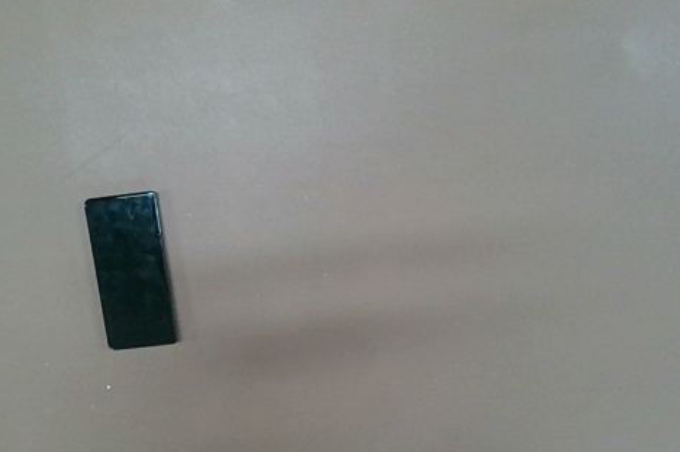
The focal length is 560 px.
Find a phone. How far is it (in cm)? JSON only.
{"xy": [125, 228], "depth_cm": 56.3}
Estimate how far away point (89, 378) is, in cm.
59.6
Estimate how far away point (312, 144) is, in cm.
55.3
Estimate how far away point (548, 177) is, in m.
0.563
